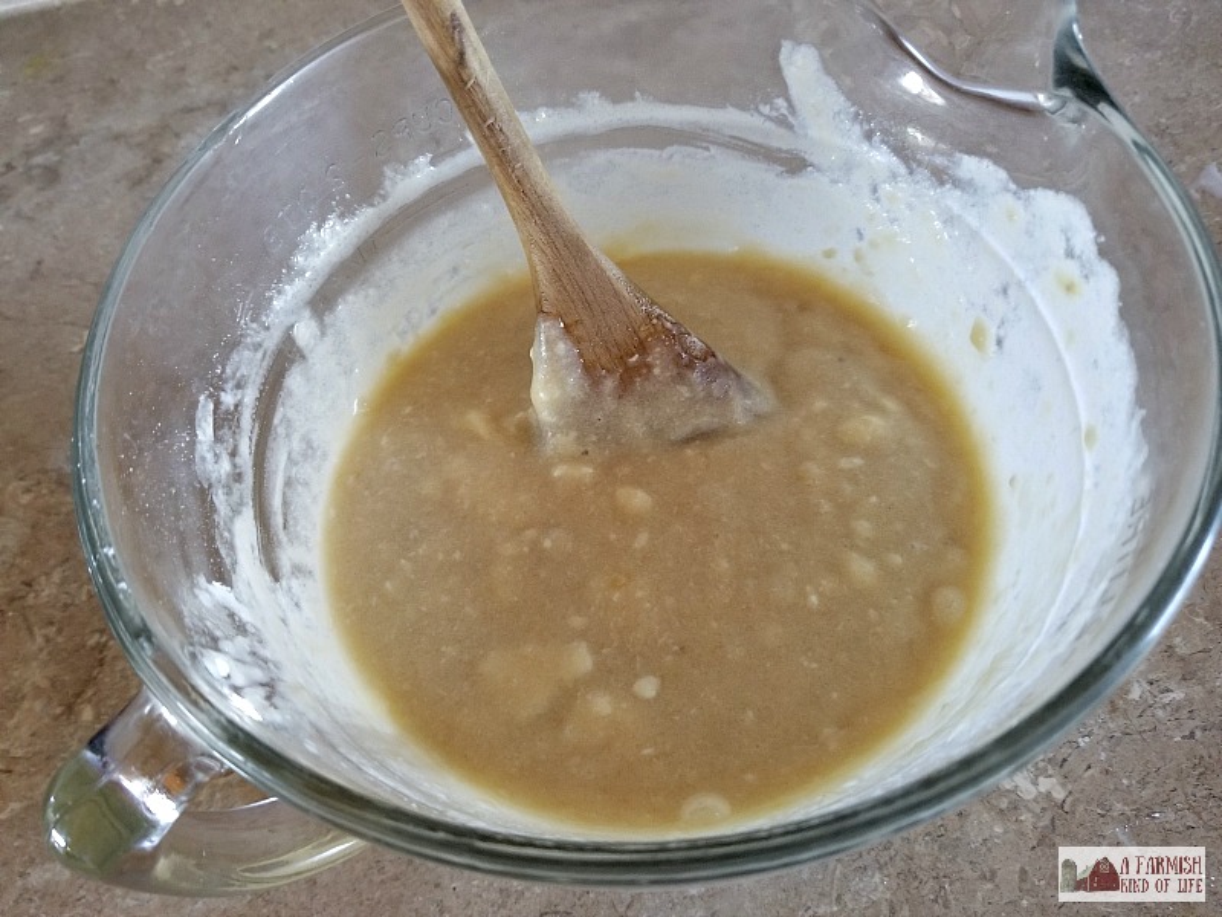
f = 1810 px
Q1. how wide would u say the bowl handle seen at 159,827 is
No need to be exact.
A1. 3 cm

